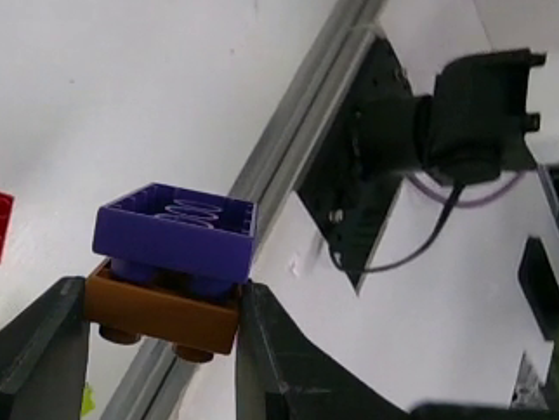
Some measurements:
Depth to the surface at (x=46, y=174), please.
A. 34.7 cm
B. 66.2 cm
A
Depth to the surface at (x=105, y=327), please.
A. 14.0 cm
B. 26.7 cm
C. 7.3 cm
A
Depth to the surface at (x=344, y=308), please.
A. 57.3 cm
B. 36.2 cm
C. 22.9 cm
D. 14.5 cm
A
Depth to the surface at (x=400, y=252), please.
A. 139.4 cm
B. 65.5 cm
B
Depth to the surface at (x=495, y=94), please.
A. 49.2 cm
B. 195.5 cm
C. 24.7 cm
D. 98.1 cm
A
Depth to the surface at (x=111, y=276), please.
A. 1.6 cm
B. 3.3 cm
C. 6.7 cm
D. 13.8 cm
D
